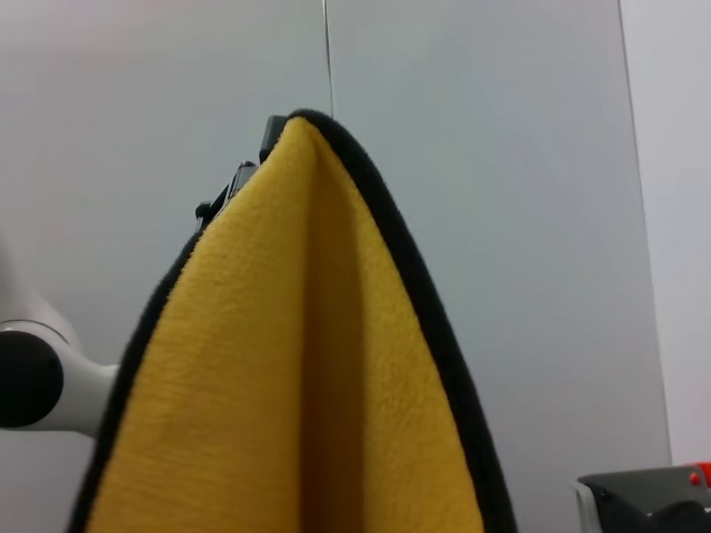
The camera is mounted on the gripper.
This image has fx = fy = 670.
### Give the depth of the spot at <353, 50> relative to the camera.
77.8 cm

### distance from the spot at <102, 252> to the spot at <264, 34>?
29.9 cm

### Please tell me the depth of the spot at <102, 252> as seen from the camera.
70.3 cm

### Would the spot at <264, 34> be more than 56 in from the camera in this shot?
no

